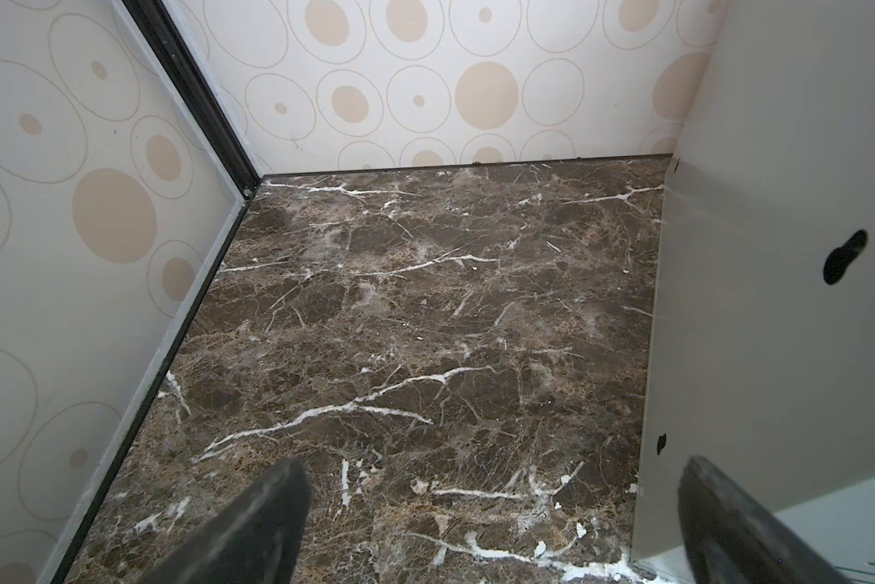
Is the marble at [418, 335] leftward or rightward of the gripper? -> left
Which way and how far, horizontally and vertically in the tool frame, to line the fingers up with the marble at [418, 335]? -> left 3 inches / down 7 inches
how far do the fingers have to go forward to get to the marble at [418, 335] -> 12 inches
